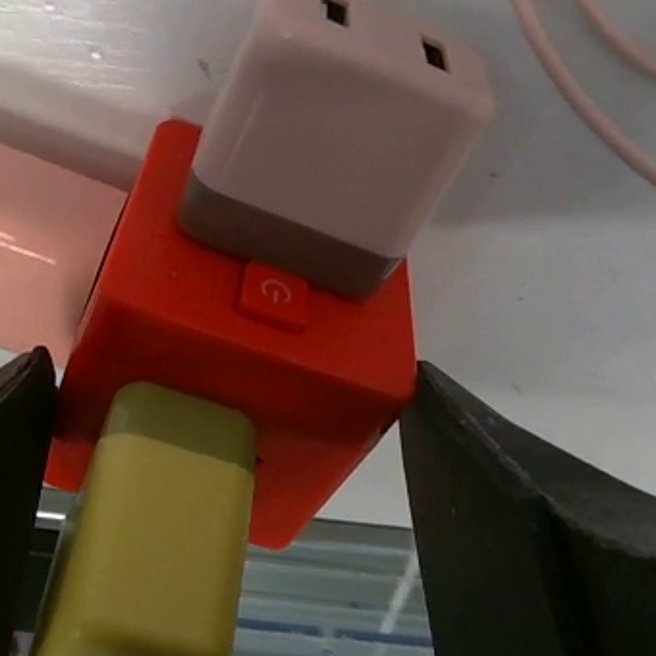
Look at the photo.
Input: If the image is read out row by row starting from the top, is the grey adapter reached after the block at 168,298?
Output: No.
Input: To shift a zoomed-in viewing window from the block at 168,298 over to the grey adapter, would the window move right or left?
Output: Right.
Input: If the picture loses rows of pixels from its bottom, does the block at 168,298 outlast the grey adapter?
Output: No.
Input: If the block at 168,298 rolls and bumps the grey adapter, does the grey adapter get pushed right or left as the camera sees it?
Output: Right.
